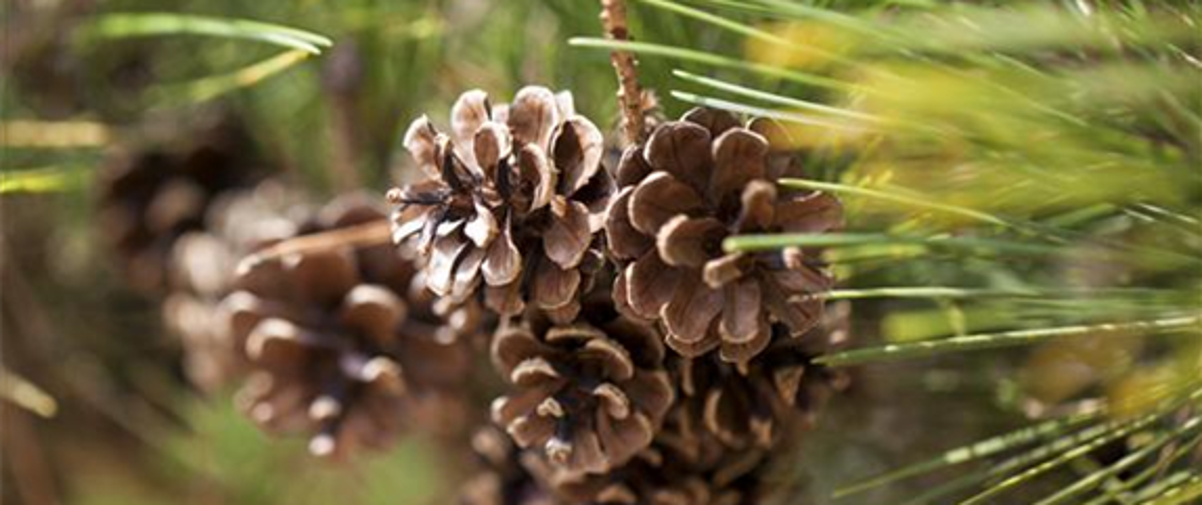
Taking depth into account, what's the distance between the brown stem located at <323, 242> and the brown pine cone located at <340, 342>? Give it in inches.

around 1.1 inches

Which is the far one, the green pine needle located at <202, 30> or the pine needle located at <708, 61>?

the green pine needle

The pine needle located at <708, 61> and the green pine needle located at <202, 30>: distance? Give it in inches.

around 6.2 inches

